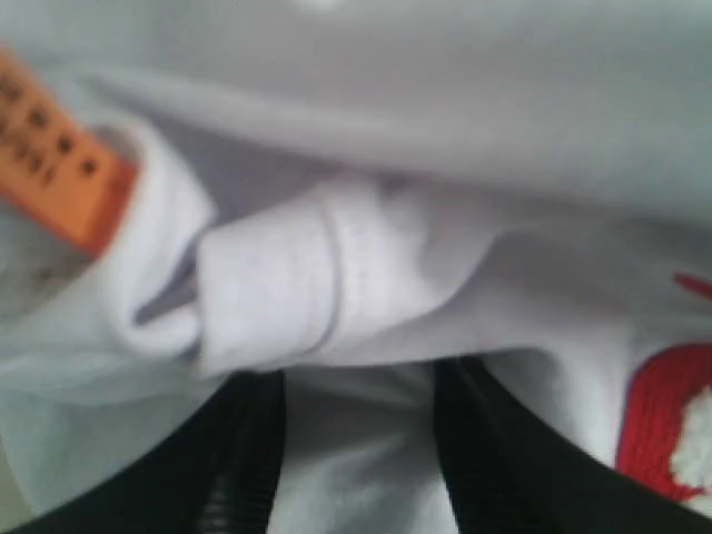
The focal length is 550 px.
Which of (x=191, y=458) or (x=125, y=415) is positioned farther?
(x=125, y=415)

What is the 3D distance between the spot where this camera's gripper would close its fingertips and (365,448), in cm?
1.2

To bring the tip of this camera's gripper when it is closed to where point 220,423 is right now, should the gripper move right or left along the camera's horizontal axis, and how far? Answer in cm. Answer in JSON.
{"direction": "left", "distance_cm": 2.2}

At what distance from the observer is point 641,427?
10.6 cm

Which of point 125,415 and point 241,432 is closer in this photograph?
point 241,432

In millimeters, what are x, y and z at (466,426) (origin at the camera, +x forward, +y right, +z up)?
(93, 19, -31)

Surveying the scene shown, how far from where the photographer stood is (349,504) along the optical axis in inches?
4.46

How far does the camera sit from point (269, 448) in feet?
0.335

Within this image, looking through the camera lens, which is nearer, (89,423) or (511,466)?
(511,466)

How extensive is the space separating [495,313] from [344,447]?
0.141 feet

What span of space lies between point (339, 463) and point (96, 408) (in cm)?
5.3

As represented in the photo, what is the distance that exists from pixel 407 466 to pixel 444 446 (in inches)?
0.40

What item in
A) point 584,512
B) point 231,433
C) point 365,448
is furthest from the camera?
point 365,448

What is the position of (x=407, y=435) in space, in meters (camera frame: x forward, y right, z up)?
(0.114, 0.011, -0.040)

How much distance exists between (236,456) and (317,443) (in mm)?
38

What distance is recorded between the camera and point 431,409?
11.5 centimetres

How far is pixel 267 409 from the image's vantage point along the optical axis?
99mm

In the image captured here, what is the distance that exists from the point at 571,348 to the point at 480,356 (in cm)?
1.6

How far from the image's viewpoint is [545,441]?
0.260 feet

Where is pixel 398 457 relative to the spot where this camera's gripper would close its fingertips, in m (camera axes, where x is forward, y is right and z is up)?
(-0.006, 0.008, -0.013)

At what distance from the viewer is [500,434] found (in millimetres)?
81

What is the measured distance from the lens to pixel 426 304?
0.316 ft

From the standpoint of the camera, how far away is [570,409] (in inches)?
4.01

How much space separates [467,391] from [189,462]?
47mm

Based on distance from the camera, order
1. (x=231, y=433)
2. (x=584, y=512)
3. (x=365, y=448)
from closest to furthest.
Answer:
(x=584, y=512) < (x=231, y=433) < (x=365, y=448)

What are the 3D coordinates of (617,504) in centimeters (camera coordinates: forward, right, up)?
(6.3, 3.0, -3.0)
